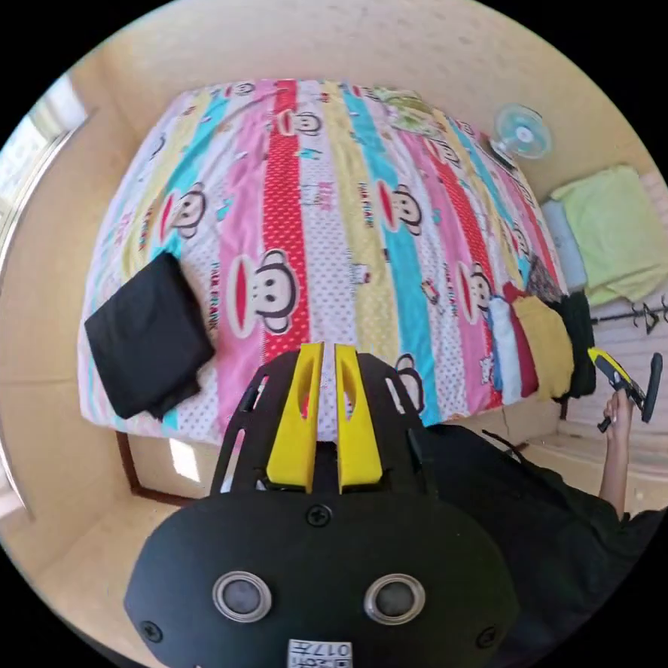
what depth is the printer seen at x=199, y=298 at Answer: No printer in view
